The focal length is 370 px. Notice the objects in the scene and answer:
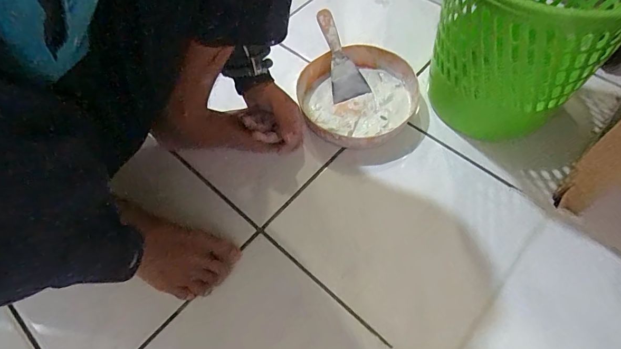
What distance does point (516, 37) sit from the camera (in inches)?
16.53

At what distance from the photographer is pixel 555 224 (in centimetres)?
51.0

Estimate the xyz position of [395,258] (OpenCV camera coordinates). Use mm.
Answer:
(117, 115, 512)

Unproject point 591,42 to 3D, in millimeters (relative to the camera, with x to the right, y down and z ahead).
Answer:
(302, -141, 395)

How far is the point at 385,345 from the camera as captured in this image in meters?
0.461

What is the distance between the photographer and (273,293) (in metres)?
0.509

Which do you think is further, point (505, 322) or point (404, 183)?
point (404, 183)

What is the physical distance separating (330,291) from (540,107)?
378 millimetres

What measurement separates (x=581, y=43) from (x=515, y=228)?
0.247m

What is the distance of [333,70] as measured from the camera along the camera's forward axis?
650mm

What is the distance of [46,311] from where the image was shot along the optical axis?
0.487 meters

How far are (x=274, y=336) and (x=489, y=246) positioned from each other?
31.4 cm

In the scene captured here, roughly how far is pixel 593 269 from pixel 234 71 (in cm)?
56.1

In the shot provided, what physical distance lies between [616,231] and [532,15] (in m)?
0.430

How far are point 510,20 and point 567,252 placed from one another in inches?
12.07

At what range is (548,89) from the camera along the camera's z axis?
1.535ft

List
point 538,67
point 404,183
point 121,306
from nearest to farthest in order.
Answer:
point 538,67
point 121,306
point 404,183

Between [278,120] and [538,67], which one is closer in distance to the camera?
[538,67]

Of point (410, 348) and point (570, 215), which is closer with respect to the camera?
point (410, 348)

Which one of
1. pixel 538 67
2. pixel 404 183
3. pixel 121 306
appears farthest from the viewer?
pixel 404 183

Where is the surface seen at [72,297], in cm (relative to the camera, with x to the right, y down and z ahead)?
(-30.9, 15.9, 49.1)

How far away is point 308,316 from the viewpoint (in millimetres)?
491

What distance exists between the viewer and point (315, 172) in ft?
1.922
